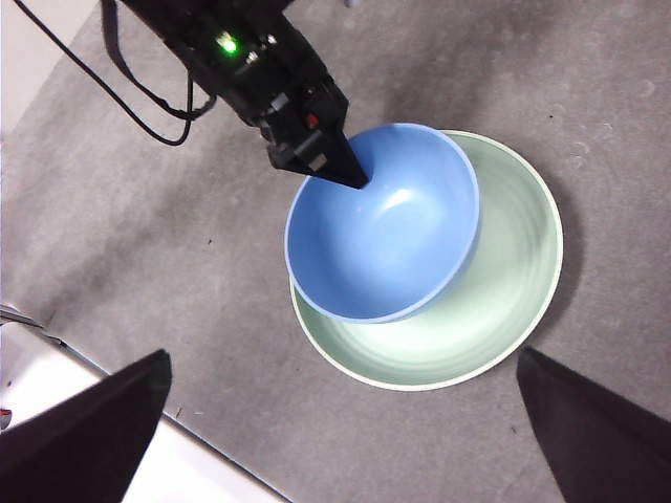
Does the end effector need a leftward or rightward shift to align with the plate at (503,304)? Right
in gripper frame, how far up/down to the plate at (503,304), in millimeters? Down by 77 millimeters
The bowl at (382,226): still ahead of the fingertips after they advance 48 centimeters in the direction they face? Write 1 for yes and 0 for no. 0
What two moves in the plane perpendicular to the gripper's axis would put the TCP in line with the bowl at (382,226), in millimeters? Right by 29 millimeters, down by 41 millimeters
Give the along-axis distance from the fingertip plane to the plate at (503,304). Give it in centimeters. 17.8 centimeters
